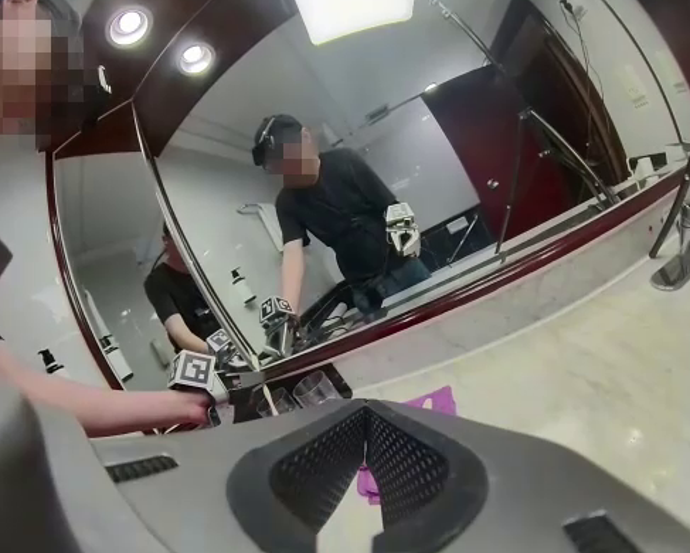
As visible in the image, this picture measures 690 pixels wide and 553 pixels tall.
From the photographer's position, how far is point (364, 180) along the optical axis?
2.782 feet

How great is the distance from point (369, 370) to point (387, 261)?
649 millimetres

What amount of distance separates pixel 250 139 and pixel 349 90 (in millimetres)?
826

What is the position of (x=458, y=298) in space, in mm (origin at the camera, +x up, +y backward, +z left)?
(-37, -334, -194)

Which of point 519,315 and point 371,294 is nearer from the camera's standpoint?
point 519,315

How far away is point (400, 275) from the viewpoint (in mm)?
1007

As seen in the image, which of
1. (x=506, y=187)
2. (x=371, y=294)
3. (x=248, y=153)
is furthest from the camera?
(x=248, y=153)

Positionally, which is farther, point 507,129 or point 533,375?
point 507,129

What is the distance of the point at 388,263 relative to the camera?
3.275ft

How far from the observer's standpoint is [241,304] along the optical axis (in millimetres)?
945

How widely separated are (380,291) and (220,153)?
1.391 metres

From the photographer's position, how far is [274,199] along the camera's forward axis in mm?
1671

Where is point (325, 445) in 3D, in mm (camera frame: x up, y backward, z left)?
(-68, -72, 9)

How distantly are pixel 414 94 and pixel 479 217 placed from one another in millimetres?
1470

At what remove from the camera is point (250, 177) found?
1498 millimetres

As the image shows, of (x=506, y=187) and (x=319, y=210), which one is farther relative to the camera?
(x=506, y=187)

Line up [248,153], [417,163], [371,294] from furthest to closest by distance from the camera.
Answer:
[417,163] → [248,153] → [371,294]

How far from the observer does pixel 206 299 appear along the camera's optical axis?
508 millimetres

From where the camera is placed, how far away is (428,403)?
11.19 inches

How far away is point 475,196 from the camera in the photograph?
2072mm

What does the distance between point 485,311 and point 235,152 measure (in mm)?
1796

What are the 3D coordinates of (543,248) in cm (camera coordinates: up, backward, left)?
(5.2, -27.4, -33.2)

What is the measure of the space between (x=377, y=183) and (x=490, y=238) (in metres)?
2.028
